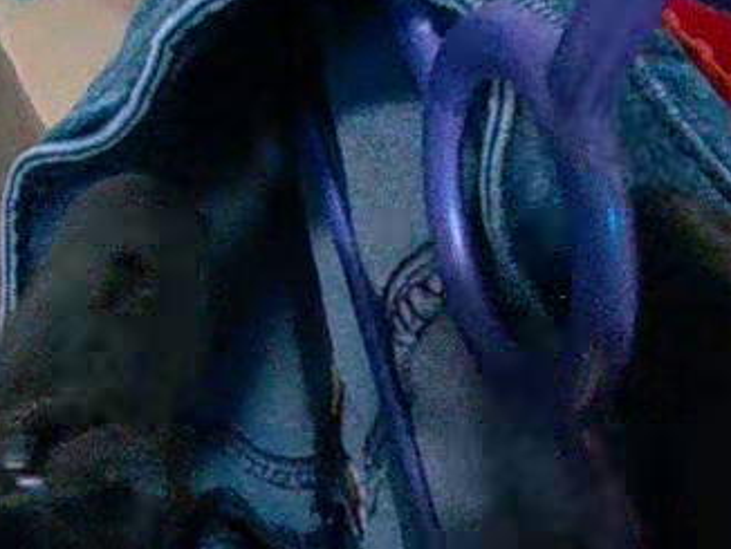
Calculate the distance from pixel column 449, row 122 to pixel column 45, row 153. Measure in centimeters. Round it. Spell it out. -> six centimetres
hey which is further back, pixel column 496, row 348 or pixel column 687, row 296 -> pixel column 496, row 348
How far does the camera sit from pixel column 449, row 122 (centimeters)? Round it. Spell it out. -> nine centimetres
